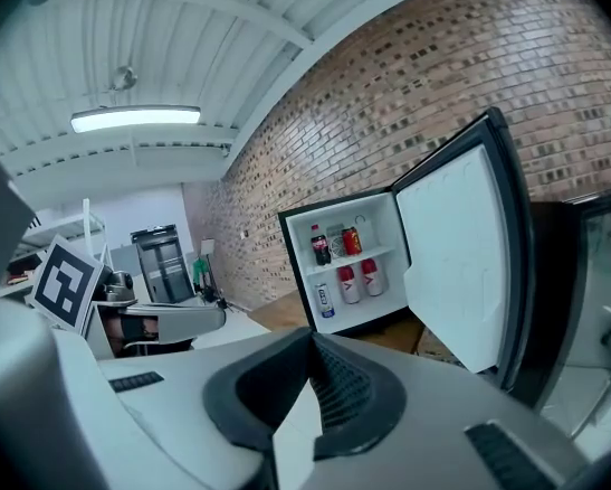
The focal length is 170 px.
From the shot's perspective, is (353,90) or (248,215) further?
(248,215)

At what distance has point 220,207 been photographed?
2.890 m

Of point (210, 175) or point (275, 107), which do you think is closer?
point (275, 107)

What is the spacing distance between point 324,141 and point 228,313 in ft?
12.325

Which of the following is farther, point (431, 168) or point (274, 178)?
point (274, 178)

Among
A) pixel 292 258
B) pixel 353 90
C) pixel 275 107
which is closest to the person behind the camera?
pixel 292 258

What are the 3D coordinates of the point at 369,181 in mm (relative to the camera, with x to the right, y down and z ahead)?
(395, -394, 970)

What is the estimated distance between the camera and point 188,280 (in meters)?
5.004

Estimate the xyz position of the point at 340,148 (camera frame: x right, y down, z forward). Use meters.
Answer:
(0.234, -0.663, 1.046)

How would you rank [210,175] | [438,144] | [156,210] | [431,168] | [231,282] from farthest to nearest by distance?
[156,210] > [231,282] > [210,175] > [438,144] > [431,168]

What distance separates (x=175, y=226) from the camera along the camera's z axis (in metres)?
4.720

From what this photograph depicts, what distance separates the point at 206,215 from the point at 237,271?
74.74 inches

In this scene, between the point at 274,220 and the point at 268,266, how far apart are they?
2.069 feet

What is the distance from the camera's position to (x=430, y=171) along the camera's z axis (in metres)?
0.296

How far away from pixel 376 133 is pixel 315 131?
0.502 m

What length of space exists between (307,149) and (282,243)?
3.121ft

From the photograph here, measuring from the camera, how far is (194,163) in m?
2.119

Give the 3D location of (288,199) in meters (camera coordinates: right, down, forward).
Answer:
(-0.157, -0.421, 1.534)

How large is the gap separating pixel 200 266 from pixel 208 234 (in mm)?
1331

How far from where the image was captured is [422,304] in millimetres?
423

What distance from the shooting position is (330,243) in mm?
737

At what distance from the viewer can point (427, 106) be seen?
608 mm

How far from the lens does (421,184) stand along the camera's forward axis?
1.125 ft
